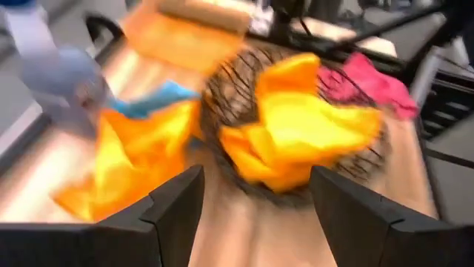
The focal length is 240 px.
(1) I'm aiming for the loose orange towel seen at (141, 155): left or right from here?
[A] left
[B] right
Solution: [A]
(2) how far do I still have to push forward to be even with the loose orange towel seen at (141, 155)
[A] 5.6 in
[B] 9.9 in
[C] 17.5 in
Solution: [B]
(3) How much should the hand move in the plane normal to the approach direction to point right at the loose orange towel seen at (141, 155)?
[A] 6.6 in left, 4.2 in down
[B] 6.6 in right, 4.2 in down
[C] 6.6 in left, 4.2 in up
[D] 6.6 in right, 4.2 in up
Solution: [A]
